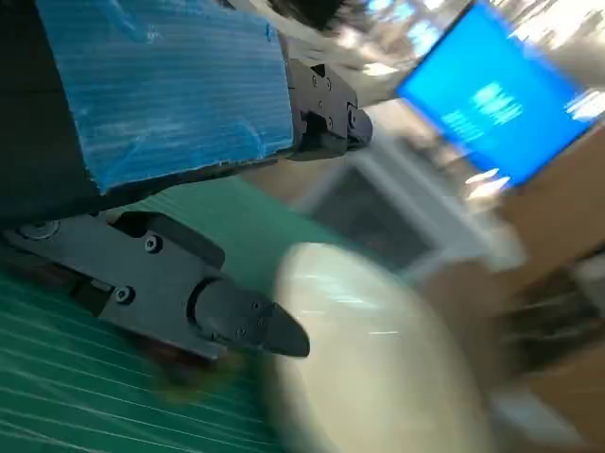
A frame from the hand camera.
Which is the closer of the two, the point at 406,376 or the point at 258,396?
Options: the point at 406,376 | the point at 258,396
the point at 258,396

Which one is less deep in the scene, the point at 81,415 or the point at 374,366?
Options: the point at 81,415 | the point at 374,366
the point at 81,415

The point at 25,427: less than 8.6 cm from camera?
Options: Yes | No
No

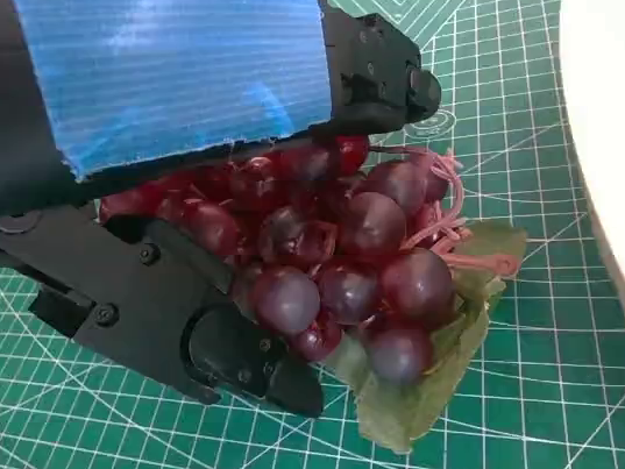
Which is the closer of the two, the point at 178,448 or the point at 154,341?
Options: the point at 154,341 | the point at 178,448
the point at 154,341

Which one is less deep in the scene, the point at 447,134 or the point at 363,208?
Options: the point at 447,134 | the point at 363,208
the point at 363,208

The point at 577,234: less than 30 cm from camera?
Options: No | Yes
Yes

